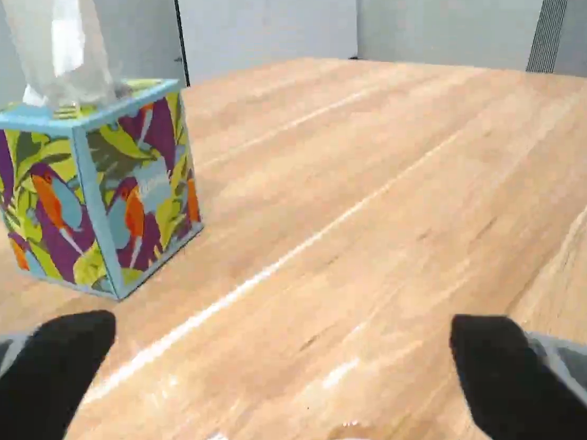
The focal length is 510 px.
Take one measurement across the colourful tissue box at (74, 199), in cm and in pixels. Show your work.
Real span ≈ 14.6 cm
Opposite edges: (1, 214), (194, 176)
Apparent span = sqrt((194 - 1)^2 + (214 - 176)^2) = 197 px
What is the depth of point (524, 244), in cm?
38.4
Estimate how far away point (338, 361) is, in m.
0.29
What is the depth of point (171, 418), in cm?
26.1
